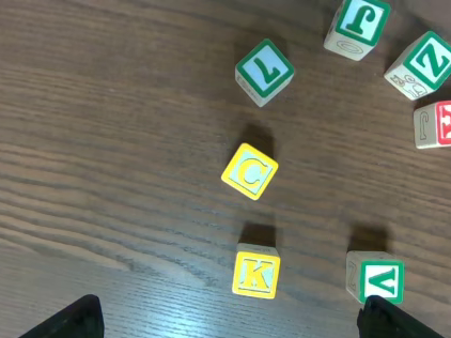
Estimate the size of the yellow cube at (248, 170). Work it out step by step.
Actual size ~ 3.0 cm
Opposite edges: (231, 159), (268, 183)
Size in pixels = sqrt((268 - 231)**2 + (183 - 159)**2) = 44 px
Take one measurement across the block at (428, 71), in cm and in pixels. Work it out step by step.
Actual size ~ 3.4 cm
Opposite edges: (404, 50), (442, 83)
Size in pixels = sqrt((442 - 404)**2 + (83 - 50)**2) = 50 px
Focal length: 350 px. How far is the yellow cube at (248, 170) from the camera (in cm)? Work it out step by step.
Depth = focal length * actual size / size in pixels = 350 * 3.0 / 44 = 23.9 cm
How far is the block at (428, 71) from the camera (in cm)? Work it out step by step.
Depth = focal length * actual size / size in pixels = 350 * 3.4 / 50 = 23.8 cm
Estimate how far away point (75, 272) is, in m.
0.273
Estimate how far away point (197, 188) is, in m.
0.268
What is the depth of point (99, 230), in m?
0.271
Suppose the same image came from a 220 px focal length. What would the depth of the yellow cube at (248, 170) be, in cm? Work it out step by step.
Depth = focal length * actual size / size in pixels = 220 * 3.0 / 44 = 15.0 cm
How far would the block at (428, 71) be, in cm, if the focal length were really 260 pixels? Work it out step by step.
Depth = focal length * actual size / size in pixels = 260 * 3.4 / 50 = 17.7 cm
